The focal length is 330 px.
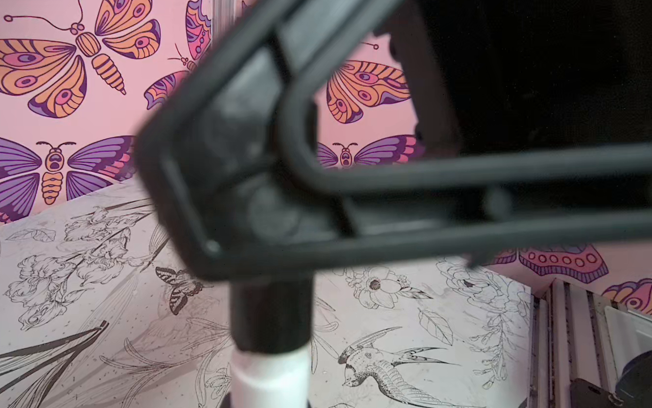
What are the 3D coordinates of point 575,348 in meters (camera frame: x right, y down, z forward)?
(0.313, 0.177, 0.485)

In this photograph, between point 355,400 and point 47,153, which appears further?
point 47,153

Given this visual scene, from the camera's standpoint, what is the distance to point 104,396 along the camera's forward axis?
0.278 m

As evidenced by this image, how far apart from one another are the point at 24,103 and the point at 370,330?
58.2cm

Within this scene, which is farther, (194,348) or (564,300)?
(564,300)

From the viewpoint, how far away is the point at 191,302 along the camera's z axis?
39.6 centimetres

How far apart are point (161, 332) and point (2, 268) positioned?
24.5 centimetres

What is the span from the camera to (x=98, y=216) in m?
0.496

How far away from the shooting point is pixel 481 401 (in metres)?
0.386

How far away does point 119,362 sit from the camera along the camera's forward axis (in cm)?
30.8

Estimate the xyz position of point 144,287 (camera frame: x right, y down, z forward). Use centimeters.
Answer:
(-24.2, 10.3, 39.7)

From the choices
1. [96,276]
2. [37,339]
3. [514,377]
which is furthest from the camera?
[514,377]

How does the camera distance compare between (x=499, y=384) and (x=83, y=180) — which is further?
(x=83, y=180)

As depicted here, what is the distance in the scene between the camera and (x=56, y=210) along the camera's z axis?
1.589 ft

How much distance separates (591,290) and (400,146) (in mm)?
360

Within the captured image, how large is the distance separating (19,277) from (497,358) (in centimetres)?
61.3

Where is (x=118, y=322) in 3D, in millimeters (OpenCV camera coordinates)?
(-245, 131, 346)

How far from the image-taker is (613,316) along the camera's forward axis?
55.3 cm

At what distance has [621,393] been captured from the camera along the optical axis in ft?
1.028

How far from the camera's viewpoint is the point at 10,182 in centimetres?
43.5

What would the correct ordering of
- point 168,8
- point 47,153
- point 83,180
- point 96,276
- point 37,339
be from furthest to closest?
point 168,8 > point 83,180 > point 47,153 > point 96,276 > point 37,339

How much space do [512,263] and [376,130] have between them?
0.316 m

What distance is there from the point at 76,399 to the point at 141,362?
0.064 metres
